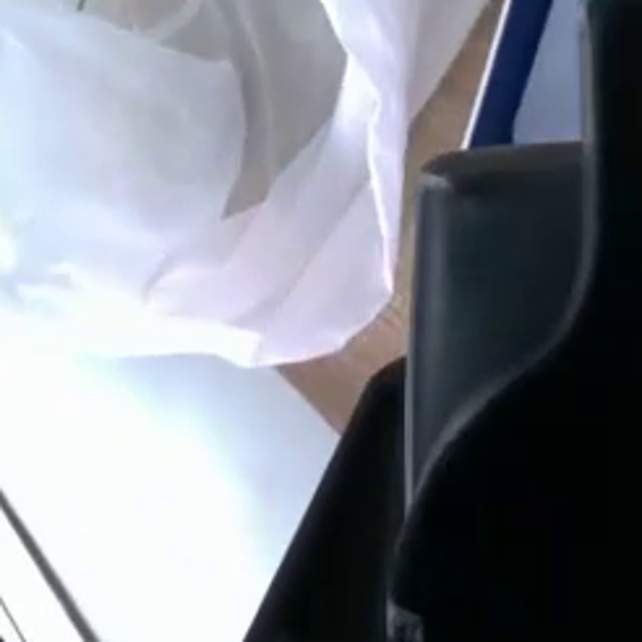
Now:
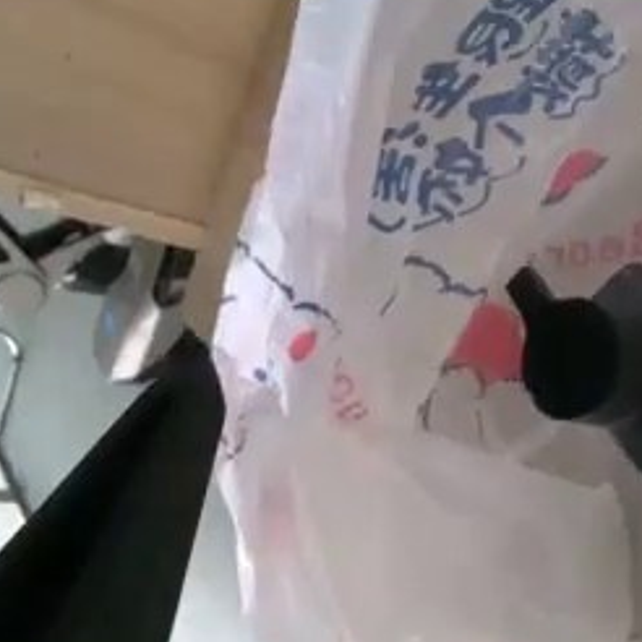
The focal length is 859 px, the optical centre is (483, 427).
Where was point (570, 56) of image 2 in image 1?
out of view
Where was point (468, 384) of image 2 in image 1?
out of view
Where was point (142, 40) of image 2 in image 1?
out of view
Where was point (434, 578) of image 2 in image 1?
[53, 143]
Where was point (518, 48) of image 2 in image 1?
out of view
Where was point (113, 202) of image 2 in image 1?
out of view
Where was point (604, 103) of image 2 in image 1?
out of view
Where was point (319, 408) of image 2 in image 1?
out of view
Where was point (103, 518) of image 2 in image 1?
on the gripper
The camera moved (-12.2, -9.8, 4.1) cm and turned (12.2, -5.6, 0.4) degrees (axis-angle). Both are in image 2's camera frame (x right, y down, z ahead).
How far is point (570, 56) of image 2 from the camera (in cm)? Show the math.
Same point in image 1: out of view, so can't triangulate
Estimated depth ≈ 27.1 cm
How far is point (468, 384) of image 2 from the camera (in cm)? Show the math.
Same point in image 1: out of view, so can't triangulate
Estimated depth ≈ 38.9 cm
